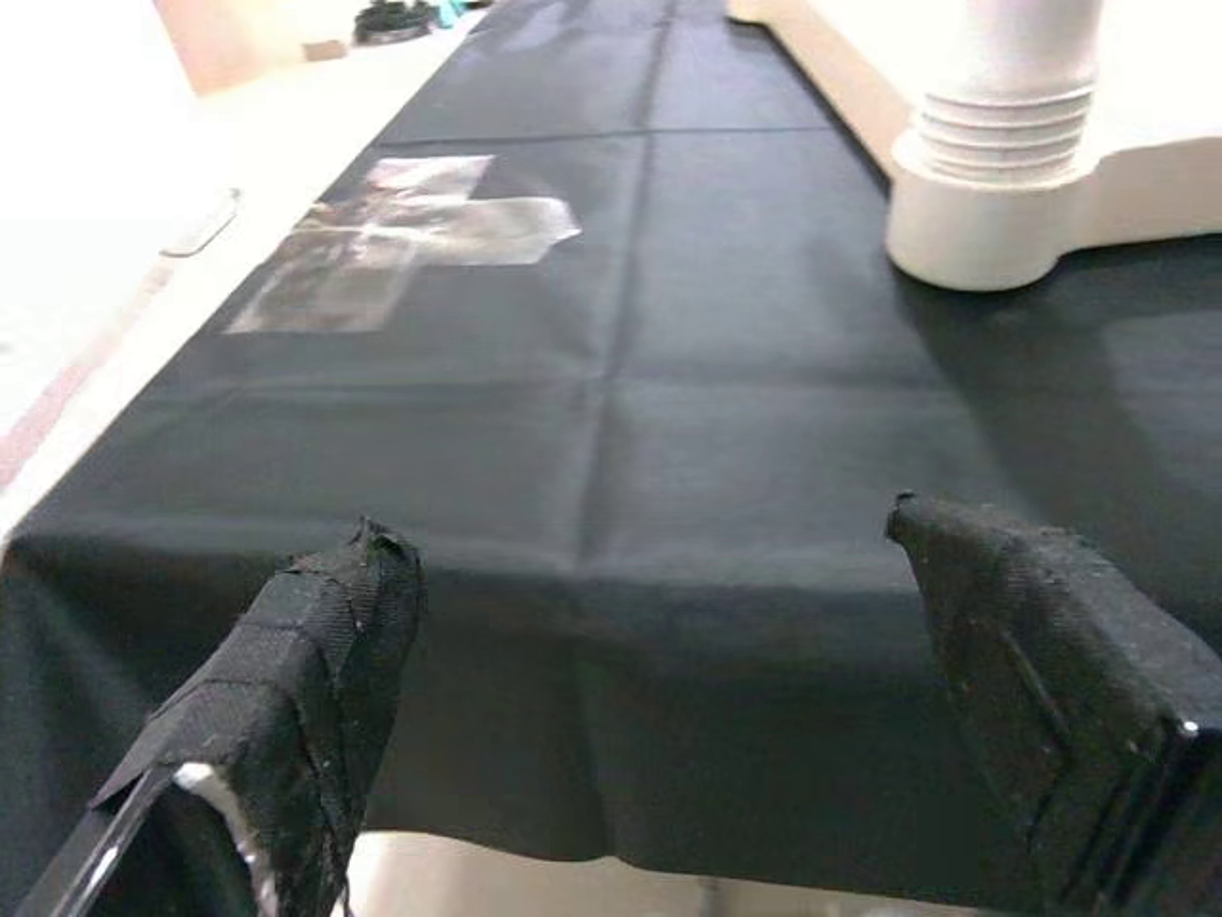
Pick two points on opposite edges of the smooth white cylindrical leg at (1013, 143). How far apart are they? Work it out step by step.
Real span ≈ 5.5 cm
Edges: (903, 134), (1082, 149)
Span in pixels = √((1082 - 903)² + (149 - 134)²) = 180 px
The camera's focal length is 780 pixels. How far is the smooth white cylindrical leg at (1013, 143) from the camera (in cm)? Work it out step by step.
Depth = focal length · real span / span in pixels = 780 · 5.5 / 180 = 23.8 cm
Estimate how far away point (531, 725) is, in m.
0.215
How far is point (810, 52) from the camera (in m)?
0.435
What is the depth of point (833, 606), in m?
0.186
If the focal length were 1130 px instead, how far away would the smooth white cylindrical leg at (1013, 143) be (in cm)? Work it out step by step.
Depth = focal length · real span / span in pixels = 1130 · 5.5 / 180 = 34.5 cm
